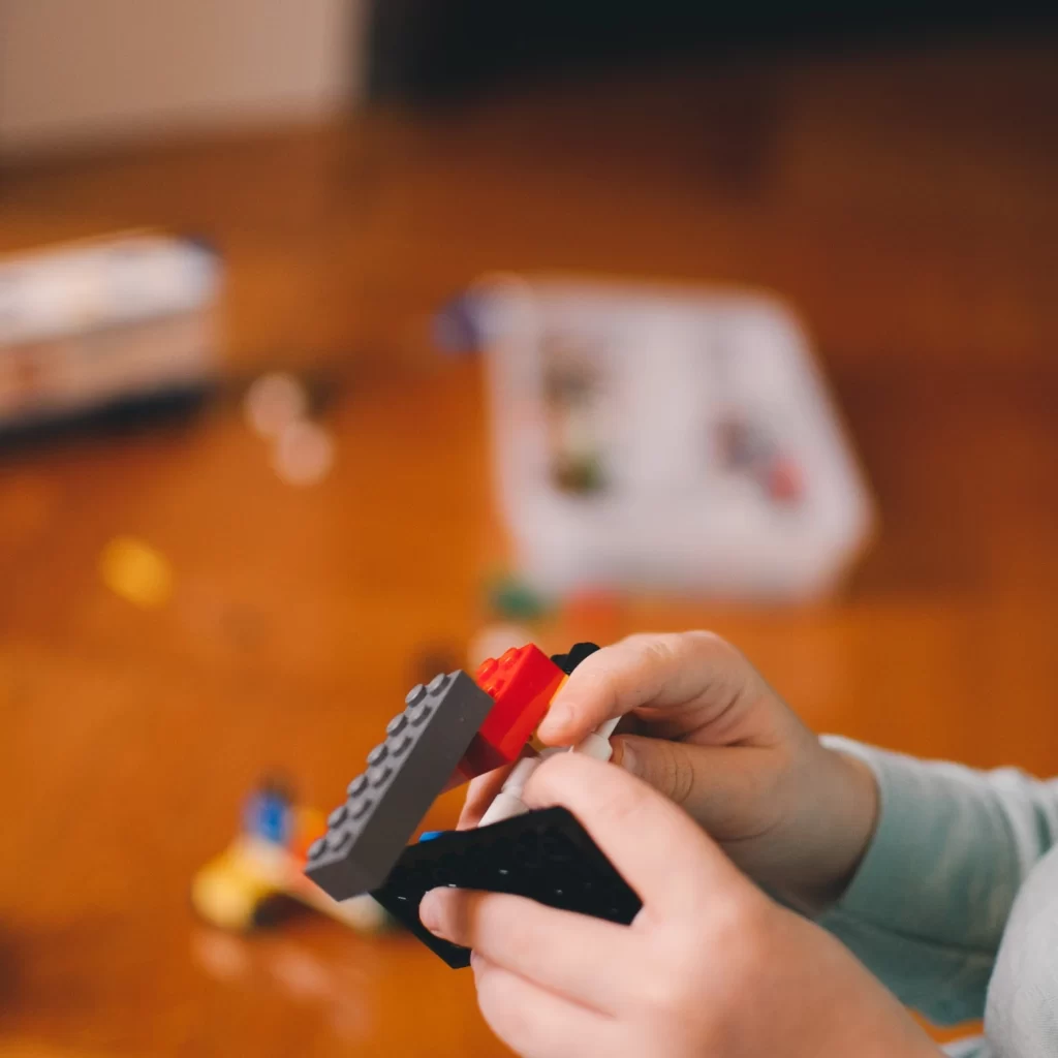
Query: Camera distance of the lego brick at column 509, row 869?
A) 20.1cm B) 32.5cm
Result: B
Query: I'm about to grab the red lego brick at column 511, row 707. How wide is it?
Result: 1.5cm
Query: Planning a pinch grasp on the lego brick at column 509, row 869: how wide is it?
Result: 2.7cm
